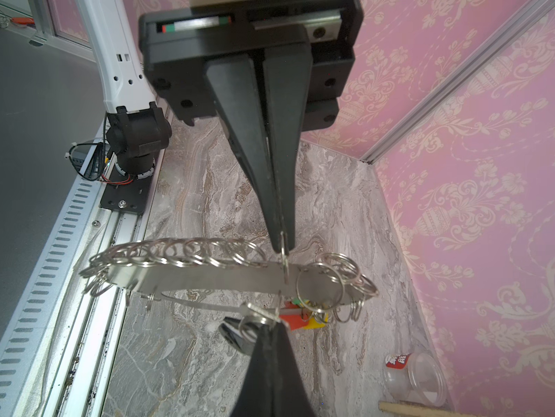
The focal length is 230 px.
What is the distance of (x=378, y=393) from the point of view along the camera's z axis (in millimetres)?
496

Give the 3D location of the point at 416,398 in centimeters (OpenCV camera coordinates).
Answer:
(26.9, 34.4, 47.0)

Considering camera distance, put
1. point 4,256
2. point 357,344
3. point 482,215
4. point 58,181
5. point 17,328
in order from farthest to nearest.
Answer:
point 482,215
point 357,344
point 58,181
point 4,256
point 17,328

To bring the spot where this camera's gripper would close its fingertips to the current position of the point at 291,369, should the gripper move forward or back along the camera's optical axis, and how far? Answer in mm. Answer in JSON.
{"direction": "back", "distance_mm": 25}

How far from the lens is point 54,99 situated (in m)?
0.457

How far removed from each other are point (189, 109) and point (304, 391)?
5.53 inches

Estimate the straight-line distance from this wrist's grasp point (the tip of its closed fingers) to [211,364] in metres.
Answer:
0.360

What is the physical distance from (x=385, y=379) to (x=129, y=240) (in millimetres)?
583

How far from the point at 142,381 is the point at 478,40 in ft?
3.345

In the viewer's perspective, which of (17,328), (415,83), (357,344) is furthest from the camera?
(415,83)

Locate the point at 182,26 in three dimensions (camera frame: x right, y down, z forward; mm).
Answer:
(-42, -75, 100)

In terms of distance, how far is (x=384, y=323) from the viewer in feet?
1.923

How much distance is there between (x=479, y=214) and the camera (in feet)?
1.989

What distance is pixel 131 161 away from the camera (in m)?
0.408

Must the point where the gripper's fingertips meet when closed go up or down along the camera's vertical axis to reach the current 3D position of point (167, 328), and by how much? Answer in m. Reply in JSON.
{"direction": "down", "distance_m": 0.132}

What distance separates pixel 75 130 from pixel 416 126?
0.958 meters

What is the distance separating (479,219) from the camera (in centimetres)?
60.4

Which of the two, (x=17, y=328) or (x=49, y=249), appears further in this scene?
(x=49, y=249)

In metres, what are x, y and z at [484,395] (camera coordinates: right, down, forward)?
(0.460, 0.389, 0.541)

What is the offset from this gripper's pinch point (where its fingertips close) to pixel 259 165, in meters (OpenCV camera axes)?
(-0.004, -0.066, 0.004)

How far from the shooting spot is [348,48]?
11.6cm

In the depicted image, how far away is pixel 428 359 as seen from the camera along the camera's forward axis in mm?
493

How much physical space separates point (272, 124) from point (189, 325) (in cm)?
39.3

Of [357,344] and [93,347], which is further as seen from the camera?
[357,344]

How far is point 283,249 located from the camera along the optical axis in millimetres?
104

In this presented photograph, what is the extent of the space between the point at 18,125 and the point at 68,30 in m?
0.284
